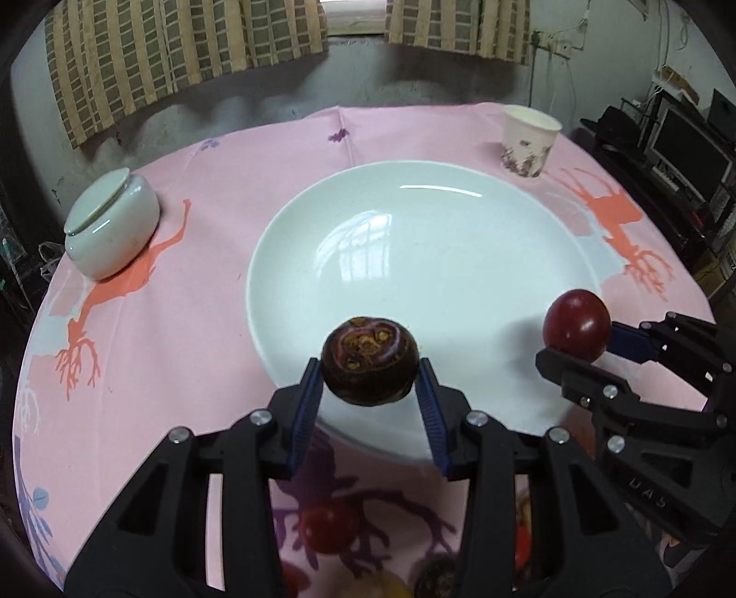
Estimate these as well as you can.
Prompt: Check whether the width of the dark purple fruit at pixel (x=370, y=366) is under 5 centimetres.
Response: yes

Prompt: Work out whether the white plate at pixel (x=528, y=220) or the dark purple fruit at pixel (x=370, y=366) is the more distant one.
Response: the white plate

